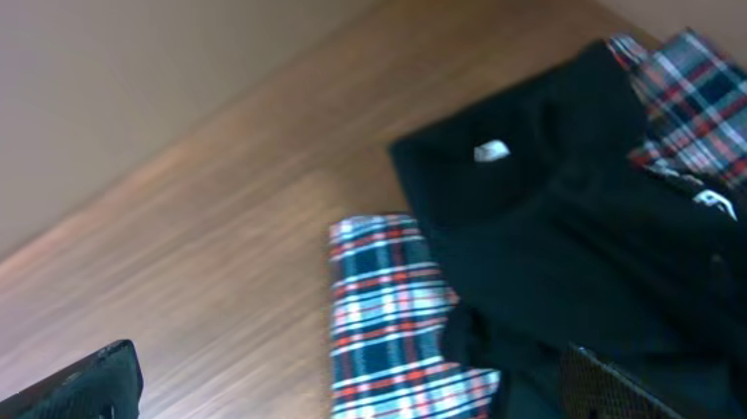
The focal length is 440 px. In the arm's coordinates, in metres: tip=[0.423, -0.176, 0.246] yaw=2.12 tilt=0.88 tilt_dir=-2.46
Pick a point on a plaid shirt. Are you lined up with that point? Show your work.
Plaid shirt: pixel (409, 399)
Going straight down, the gripper lands at: (411, 395)
Offset right in the image ≈ -0.002 m
Offset up in the image ≈ -0.003 m
Image right, in the arm's axes = (cos(yaw), sin(yaw)) = (cos(2.12), sin(2.12)) = (-0.522, 0.853)
Image up, in the arm's axes = (-sin(yaw), cos(yaw)) = (-0.853, -0.522)
Move = offset right × image right + offset up × image up = -0.002 × (-0.522, 0.853) + (-0.003) × (-0.853, -0.522) = (0.004, 0.000) m
Goal = tip + move = (0.423, -0.176) + (0.004, 0.000) = (0.427, -0.176) m
Length of the move = √(0.004² + 0.000²) = 0.004 m
Lined up (within 0.02 m)? 0.004 < 0.02, so yes
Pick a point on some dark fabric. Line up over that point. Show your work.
Dark fabric: pixel (591, 261)
Going straight down, the gripper lands at: (411, 395)
Offset right in the image ≈ 0.121 m
Offset up in the image ≈ 0.079 m
Image right, in the arm's axes = (cos(yaw), sin(yaw)) = (cos(2.12), sin(2.12)) = (-0.522, 0.853)
Image up, in the arm's axes = (-sin(yaw), cos(yaw)) = (-0.853, -0.522)
Move = offset right × image right + offset up × image up = 0.121 × (-0.522, 0.853) + 0.079 × (-0.853, -0.522) = (-0.131, 0.062) m
Goal = tip + move = (0.423, -0.176) + (-0.131, 0.062) = (0.292, -0.114) m
Length of the move = √((-0.131)² + 0.062²) = 0.145 m
Lined up before moving (within 0.02 m)? 0.145 ≥ 0.02, so no
